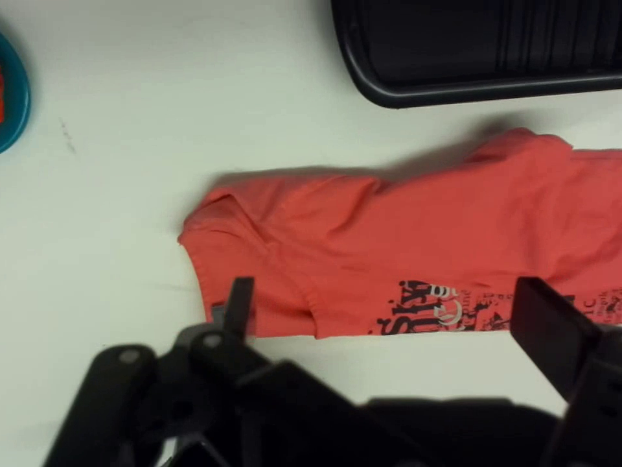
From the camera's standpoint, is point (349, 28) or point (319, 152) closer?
point (349, 28)

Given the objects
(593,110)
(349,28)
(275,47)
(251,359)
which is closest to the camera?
(251,359)

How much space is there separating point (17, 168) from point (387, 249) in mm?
275

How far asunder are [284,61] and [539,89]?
178 millimetres

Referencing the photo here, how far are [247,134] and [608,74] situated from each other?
257mm

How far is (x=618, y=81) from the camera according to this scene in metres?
0.345

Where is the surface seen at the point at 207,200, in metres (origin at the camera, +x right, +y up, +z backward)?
(-0.076, 0.024, -0.341)

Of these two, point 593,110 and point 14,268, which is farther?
point 593,110

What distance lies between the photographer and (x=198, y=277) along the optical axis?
364 millimetres

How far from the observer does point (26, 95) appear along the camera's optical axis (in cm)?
29.8

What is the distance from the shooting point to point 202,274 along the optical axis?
36.3 centimetres

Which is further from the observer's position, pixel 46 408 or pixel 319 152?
pixel 46 408

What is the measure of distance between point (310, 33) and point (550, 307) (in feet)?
0.832

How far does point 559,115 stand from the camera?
0.378 m

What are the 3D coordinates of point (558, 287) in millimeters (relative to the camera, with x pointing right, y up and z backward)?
(205, -44, -404)

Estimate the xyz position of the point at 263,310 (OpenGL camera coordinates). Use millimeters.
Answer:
(-38, -61, -378)

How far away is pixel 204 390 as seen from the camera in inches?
4.39

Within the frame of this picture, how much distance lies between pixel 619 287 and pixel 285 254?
0.289 meters

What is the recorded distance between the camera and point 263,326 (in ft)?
1.258

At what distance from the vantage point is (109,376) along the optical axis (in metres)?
0.099

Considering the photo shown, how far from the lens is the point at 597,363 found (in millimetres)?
102

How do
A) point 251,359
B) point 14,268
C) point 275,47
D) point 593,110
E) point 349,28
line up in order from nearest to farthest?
1. point 251,359
2. point 349,28
3. point 275,47
4. point 14,268
5. point 593,110

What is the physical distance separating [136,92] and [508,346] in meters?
0.381
